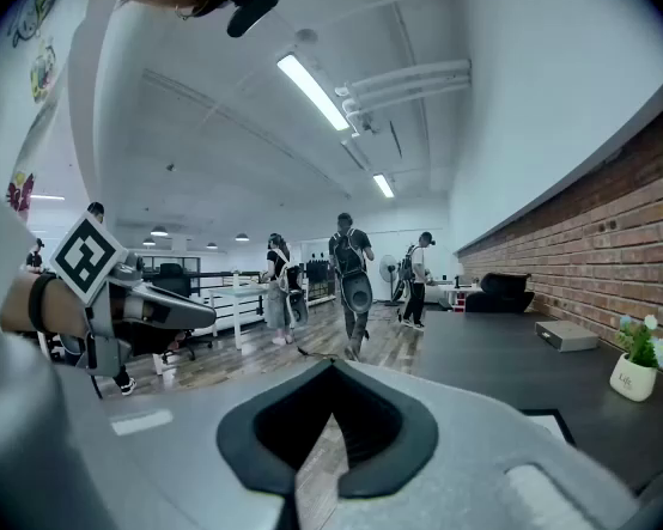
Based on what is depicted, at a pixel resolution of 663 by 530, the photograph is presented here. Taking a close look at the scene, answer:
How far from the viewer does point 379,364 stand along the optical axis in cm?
174.7

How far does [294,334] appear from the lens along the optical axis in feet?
8.852

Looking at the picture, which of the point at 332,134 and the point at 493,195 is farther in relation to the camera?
the point at 332,134

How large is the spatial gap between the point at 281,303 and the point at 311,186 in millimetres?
3184

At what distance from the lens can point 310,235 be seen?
16.700ft

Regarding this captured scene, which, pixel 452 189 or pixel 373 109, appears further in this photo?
pixel 452 189

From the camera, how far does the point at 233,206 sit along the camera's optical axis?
15.452ft

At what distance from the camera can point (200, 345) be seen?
2075 millimetres

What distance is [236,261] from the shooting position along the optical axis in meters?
4.865

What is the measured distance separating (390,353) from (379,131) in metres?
2.786

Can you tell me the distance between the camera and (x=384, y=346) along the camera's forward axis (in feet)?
7.179

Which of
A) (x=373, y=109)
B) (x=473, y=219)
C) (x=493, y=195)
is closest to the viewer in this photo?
(x=493, y=195)

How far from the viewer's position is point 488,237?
5.854ft

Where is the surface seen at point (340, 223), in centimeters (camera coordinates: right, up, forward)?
(10.8, 50.7, 215.9)

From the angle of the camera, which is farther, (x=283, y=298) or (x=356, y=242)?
(x=283, y=298)

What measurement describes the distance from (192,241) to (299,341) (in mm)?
4816

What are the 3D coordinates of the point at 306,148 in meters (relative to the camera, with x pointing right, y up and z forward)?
(-0.441, 2.093, 2.955)

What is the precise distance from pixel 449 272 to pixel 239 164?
5.258 metres

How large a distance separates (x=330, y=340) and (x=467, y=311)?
1.908m

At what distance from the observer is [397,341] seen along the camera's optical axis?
7.574 ft

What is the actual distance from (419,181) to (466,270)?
2275 millimetres

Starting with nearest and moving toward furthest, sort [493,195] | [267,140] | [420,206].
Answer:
[493,195] < [267,140] < [420,206]

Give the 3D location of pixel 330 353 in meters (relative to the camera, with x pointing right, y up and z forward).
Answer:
(-0.008, -1.070, 2.050)
